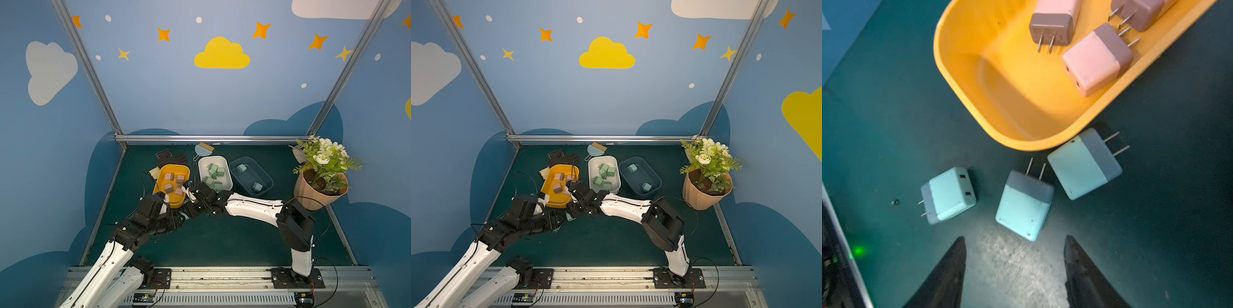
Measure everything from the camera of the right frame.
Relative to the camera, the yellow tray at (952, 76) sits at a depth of 15 centimetres.
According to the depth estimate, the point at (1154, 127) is 17 centimetres from the camera.
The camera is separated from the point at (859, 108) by 26 centimetres.
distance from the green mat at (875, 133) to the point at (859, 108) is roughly 6 centimetres
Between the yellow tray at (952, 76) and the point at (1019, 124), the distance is 8 centimetres.
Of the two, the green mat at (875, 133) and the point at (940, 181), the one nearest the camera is the point at (940, 181).
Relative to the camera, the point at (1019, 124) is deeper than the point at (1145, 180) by 3 centimetres.
